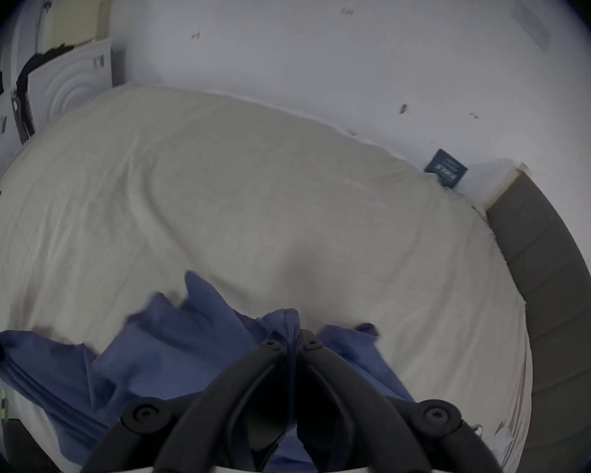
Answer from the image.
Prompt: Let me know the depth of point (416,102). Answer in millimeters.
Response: 595 millimeters.

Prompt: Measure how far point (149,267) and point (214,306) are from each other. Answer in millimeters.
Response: 122 millimeters.

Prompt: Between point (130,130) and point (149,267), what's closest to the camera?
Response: Point (149,267).

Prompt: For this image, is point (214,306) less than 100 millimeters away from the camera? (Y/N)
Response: N.

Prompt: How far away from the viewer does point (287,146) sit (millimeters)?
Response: 493 millimeters.

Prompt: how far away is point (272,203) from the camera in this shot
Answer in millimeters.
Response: 351 millimeters.

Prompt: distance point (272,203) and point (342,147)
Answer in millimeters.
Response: 366 millimeters.

